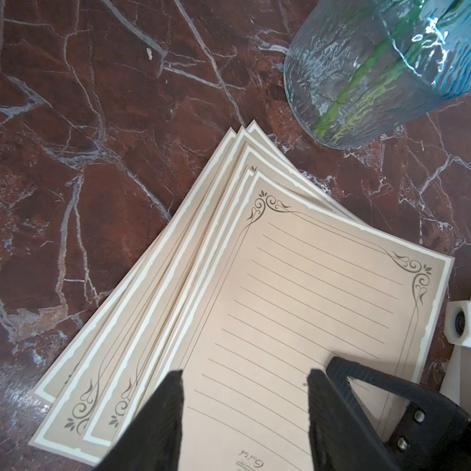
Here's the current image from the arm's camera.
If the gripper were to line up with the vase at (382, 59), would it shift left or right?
right
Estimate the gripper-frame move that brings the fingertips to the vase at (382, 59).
right by 3.5 in, up by 4.2 in, forward by 5.5 in
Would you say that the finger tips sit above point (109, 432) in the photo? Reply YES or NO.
YES
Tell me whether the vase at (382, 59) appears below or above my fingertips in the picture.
above
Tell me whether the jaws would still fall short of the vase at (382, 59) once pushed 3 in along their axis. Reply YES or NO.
YES
